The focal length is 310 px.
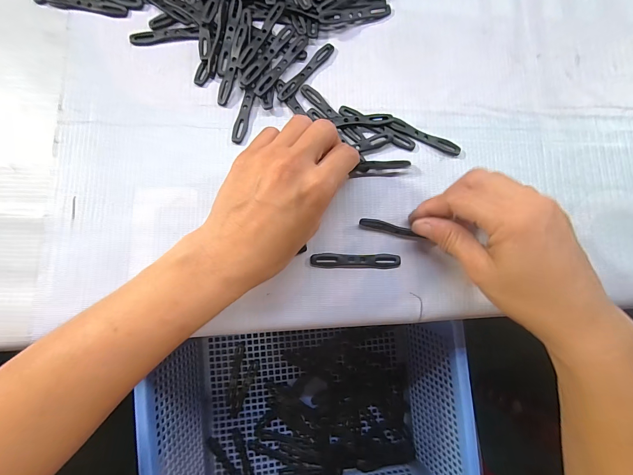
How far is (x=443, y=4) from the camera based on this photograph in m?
0.281

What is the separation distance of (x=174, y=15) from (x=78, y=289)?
0.231m

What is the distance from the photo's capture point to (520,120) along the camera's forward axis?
0.884 ft

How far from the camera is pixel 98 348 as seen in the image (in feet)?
0.544

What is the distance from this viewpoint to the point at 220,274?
0.180m

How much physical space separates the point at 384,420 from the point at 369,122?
1.157 feet

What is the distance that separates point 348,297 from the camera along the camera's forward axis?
24.1 cm

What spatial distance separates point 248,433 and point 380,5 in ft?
1.539

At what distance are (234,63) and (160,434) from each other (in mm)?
336

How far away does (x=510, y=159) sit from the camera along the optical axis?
26.4 centimetres

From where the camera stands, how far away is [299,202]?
7.03 inches

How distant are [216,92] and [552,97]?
291mm

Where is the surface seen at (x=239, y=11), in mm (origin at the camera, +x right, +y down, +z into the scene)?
(-64, -188, 259)

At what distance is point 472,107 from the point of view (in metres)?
0.268

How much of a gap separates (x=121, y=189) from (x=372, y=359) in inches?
12.92

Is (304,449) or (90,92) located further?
(304,449)

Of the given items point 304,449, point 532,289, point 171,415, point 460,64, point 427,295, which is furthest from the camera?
point 304,449

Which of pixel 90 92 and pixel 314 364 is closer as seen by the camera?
pixel 90 92

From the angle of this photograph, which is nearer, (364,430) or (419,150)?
(419,150)

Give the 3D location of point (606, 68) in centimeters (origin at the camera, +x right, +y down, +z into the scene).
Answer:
(26.4, -15.4, 28.4)

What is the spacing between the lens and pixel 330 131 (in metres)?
0.198

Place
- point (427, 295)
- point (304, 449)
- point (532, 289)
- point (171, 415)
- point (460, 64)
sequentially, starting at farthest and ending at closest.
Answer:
point (304, 449)
point (171, 415)
point (460, 64)
point (427, 295)
point (532, 289)

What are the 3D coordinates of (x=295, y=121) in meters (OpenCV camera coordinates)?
(-0.014, -0.077, 0.207)
